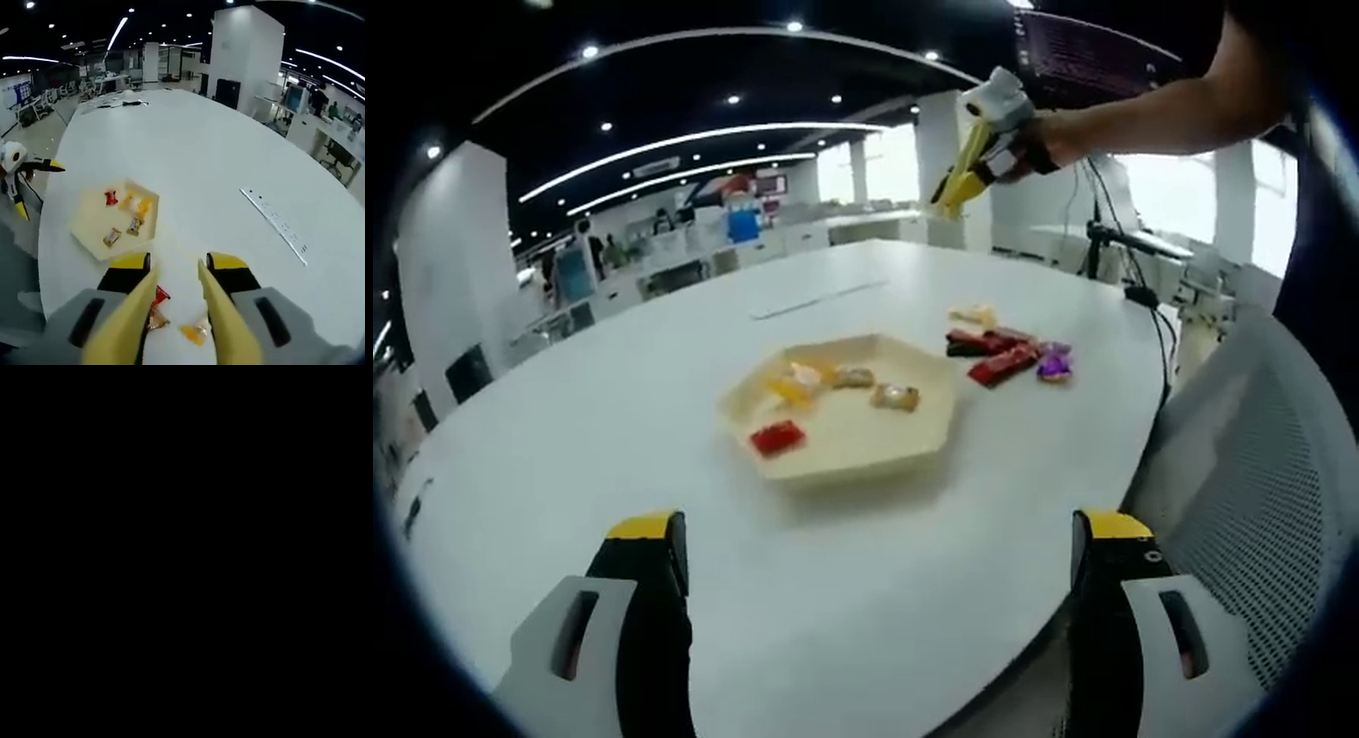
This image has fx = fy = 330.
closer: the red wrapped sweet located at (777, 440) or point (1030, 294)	The red wrapped sweet located at (777, 440).
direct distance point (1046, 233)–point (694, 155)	624.2 cm.
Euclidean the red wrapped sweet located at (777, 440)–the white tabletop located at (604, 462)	21.0 cm.
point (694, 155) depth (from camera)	444.7 cm.
